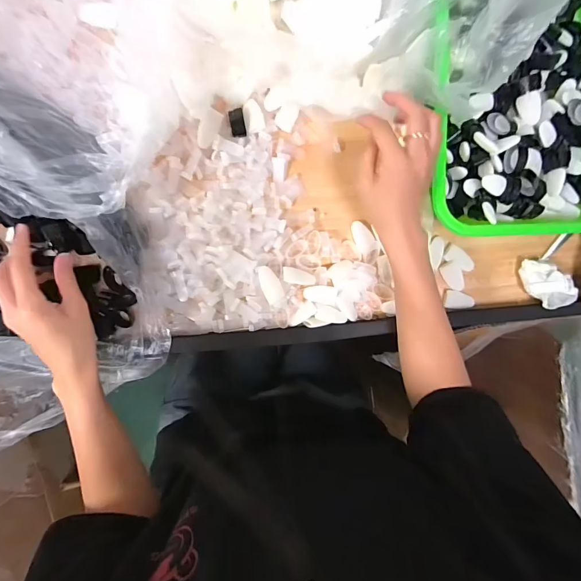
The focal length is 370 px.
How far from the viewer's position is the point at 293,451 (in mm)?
493

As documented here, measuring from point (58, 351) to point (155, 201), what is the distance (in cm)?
20.8

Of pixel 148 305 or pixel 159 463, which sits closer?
pixel 148 305

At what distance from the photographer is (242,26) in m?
0.432

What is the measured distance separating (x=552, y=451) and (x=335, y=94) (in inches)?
26.93

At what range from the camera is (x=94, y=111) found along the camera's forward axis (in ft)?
1.397

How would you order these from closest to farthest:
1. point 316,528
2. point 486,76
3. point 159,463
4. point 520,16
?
point 520,16 → point 486,76 → point 316,528 → point 159,463

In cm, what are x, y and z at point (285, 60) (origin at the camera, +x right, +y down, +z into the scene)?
(-0.9, -28.1, 45.6)

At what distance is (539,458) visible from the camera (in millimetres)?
675

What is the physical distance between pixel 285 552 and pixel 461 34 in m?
0.642

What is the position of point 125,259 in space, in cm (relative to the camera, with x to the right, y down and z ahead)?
(-19.4, -3.5, 41.5)

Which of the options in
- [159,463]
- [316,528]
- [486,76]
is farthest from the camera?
[159,463]

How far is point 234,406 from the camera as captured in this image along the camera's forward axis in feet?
1.700

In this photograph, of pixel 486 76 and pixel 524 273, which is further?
pixel 524 273

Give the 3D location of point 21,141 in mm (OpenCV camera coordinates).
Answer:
(-291, -160, 380)

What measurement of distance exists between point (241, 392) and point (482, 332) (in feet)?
1.317

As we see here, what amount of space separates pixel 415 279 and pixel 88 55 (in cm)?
45.6

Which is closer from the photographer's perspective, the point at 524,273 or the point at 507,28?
the point at 507,28

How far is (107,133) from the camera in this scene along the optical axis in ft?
1.376

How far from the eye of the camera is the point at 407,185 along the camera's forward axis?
384 mm

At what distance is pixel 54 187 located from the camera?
15.60 inches

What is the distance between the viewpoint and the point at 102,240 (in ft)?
1.336

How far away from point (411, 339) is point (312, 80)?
0.339m
